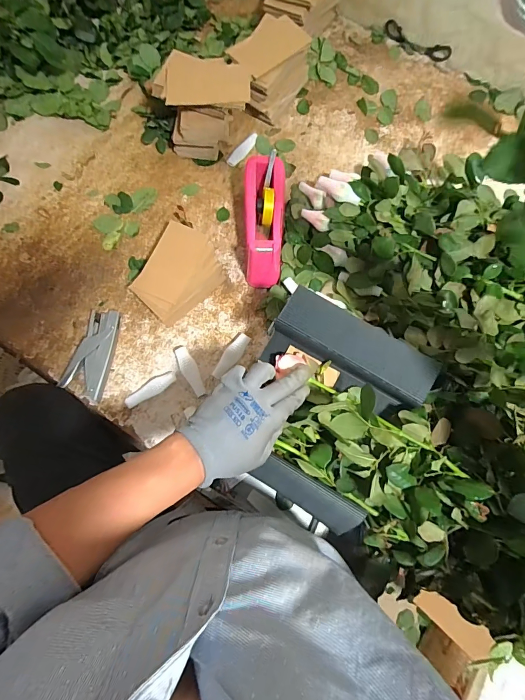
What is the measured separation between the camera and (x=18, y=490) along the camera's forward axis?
0.540 meters

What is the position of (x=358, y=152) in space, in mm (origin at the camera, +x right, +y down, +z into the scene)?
(198, -407, 741)

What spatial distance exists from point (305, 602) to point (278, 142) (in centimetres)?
77.0

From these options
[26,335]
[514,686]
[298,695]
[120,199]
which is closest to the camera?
[298,695]

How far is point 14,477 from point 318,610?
47.6cm

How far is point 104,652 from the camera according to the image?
0.224 metres

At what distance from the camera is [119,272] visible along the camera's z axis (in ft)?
2.214

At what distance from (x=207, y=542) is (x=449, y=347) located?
1.336 ft

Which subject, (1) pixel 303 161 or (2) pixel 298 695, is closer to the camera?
(2) pixel 298 695

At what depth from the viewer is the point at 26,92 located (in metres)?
0.738

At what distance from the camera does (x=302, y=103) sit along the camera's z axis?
0.761 meters

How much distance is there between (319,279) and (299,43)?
1.480 ft

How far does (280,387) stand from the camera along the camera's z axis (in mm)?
428

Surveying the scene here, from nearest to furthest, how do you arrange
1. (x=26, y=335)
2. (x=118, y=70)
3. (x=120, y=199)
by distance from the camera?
(x=26, y=335) → (x=120, y=199) → (x=118, y=70)

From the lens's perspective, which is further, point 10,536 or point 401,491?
point 401,491

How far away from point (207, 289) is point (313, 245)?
0.211 metres

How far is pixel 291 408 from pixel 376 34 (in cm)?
89.7

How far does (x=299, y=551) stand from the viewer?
34.4cm

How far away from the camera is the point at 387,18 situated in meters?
0.776

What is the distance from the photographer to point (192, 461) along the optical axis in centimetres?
38.0

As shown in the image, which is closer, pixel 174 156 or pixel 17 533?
pixel 17 533

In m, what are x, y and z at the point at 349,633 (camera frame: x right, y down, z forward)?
(0.062, 0.202, 0.266)

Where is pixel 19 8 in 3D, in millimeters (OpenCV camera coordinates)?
(-433, -608, 641)
